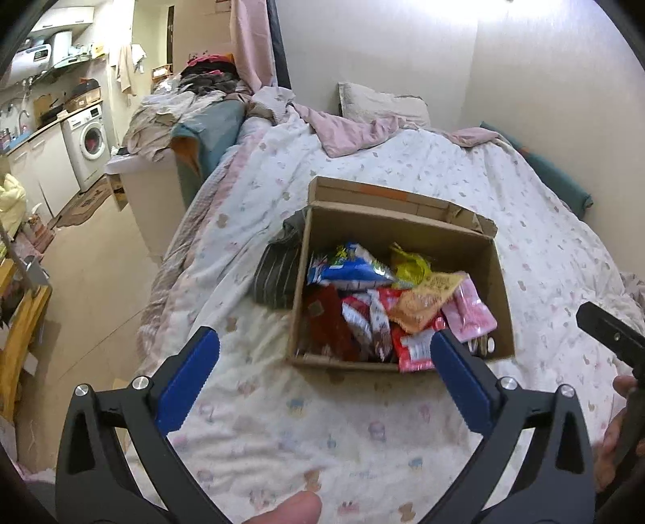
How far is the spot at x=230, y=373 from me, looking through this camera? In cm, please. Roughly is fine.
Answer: 27cm
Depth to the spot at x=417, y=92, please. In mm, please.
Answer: 1387mm
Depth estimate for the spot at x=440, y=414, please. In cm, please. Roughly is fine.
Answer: 25cm
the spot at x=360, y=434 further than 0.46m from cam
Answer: No
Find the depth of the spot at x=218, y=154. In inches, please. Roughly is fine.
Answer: 19in
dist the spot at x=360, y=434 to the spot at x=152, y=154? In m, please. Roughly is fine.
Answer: 0.82m
